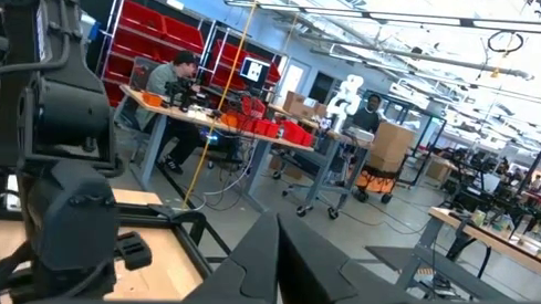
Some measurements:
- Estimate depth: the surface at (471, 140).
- It's 5.06 meters away.
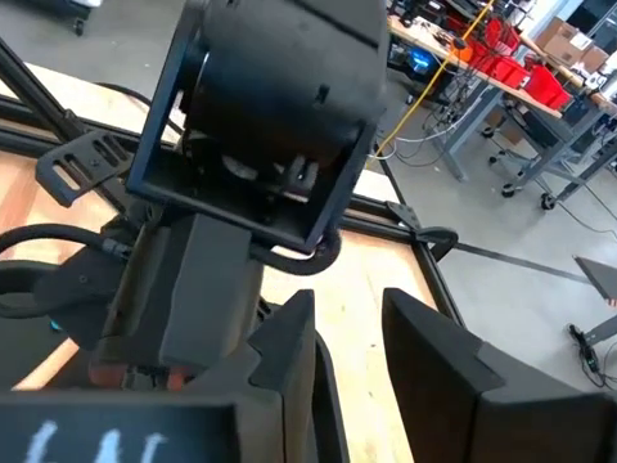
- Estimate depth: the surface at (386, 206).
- It's 0.70 meters away.
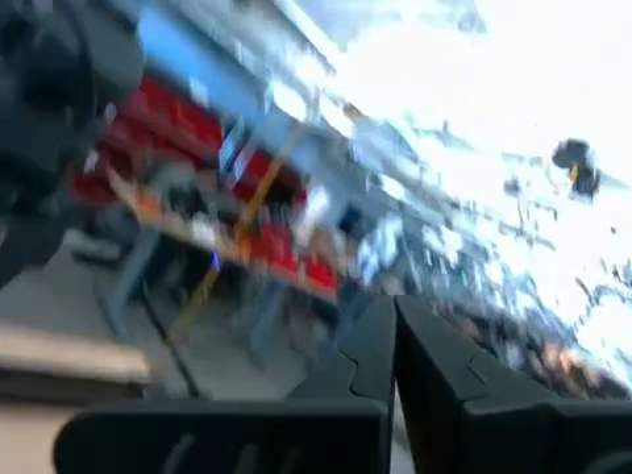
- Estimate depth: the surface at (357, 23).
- It's 3.52 meters away.
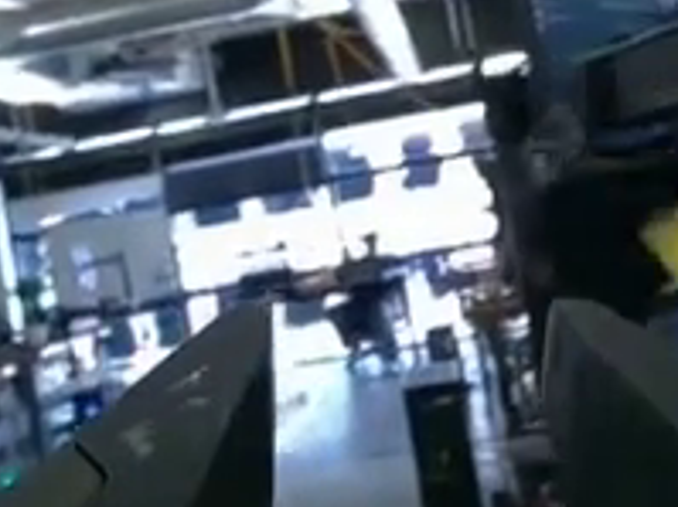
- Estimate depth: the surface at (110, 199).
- It's 5.28 meters away.
